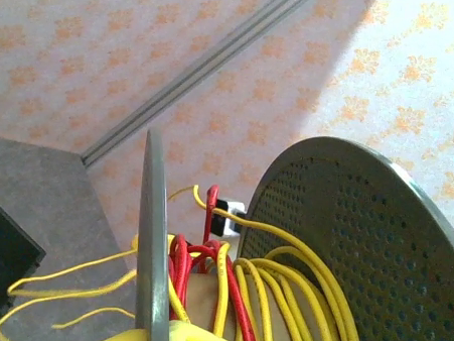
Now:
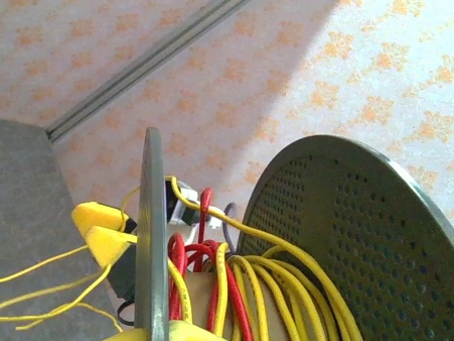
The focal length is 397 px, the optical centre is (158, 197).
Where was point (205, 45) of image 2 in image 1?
[234, 69]
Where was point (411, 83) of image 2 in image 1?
[441, 92]
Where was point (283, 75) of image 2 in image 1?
[312, 92]
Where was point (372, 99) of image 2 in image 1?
[403, 110]
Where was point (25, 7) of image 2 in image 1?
[70, 39]
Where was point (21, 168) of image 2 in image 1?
[61, 192]
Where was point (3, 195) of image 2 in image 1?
[46, 217]
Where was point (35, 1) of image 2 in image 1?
[80, 33]
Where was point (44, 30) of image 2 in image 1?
[86, 60]
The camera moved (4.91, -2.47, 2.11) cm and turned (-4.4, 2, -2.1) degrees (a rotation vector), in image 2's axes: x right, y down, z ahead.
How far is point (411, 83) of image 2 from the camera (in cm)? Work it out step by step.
In image 1: (441, 92)
Lens distortion: small
Without the rotation = (441, 92) rotated by (4.4, -2, 2.1) degrees = (431, 72)
Disparity in x = 431 − 411 = 20 px
Pixels from centre = 431 − 158 = 273 px
Depth = (focal length × move right − pixels from centre × move ahead) ÷ disparity = (397 × 4.91 − 273 × 2.11) ÷ 20 = (1949.27 − 576.03) ÷ 20 = 1373.24 ÷ 20 = 68.7 cm
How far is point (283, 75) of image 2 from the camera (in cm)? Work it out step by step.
In image 1: (312, 92)
Lens distortion: small
Without the rotation = (312, 92) rotated by (4.4, -2, 2.1) degrees = (304, 66)
Disparity in x = 304 − 283 = 21 px
Pixels from centre = 304 − 158 = 146 px
Depth = (focal length × move right − pixels from centre × move ahead) ÷ disparity = (397 × 4.91 − 146 × 2.11) ÷ 21 = (1949.27 − 308.06) ÷ 21 = 1641.21 ÷ 21 = 78.2 cm
